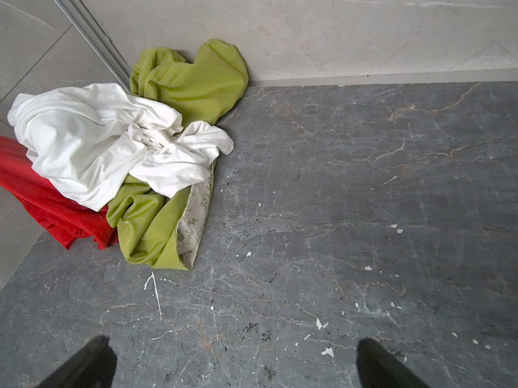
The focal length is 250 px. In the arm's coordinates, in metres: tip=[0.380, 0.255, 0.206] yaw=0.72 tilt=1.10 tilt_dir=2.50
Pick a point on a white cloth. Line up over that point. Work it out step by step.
White cloth: at (95, 134)
Spot straight below the gripper: (306, 369)
Error right in the picture ≈ -0.265 m
Error up in the picture ≈ 0.302 m
Picture right, in the arm's axes = (cos(yaw), sin(yaw)) = (cos(0.72), sin(0.72)) = (0.752, 0.659)
Picture up, in the arm's axes = (-sin(yaw), cos(yaw)) = (-0.659, 0.752)
Move = error right * picture right + error up * picture up = -0.265 * (0.752, 0.659) + 0.302 * (-0.659, 0.752) = (-0.398, 0.052) m
Target = tip + move = (0.380, 0.255) + (-0.398, 0.052) = (-0.018, 0.307) m
Distance to move = sqrt((-0.398)^2 + 0.052^2) = 0.401 m
Already lined up (within 0.02 m)? 0.401 >= 0.02, so no
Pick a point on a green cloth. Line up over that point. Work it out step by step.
Green cloth: at (201, 88)
Spot straight below the gripper: (306, 369)
Error right in the picture ≈ -0.114 m
Error up in the picture ≈ 0.415 m
Picture right, in the arm's axes = (cos(yaw), sin(yaw)) = (cos(0.72), sin(0.72)) = (0.752, 0.659)
Picture up, in the arm's axes = (-sin(yaw), cos(yaw)) = (-0.659, 0.752)
Move = error right * picture right + error up * picture up = -0.114 * (0.752, 0.659) + 0.415 * (-0.659, 0.752) = (-0.359, 0.237) m
Target = tip + move = (0.380, 0.255) + (-0.359, 0.237) = (0.021, 0.492) m
Distance to move = sqrt((-0.359)^2 + 0.237^2) = 0.430 m
Already lined up (within 0.02 m)? 0.430 >= 0.02, so no
